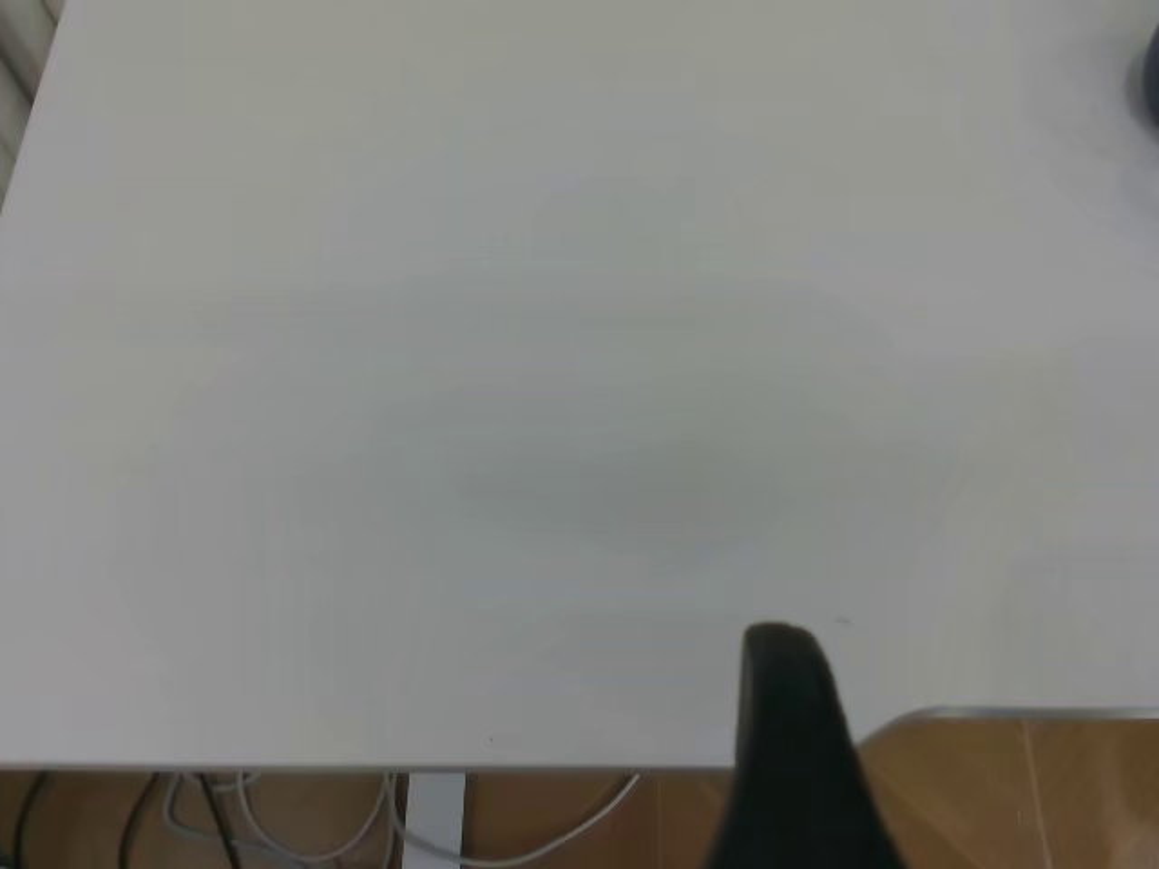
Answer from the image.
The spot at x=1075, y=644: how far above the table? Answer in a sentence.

It's 0.0 cm up.

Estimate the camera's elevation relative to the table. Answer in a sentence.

It's 44.9 cm up.

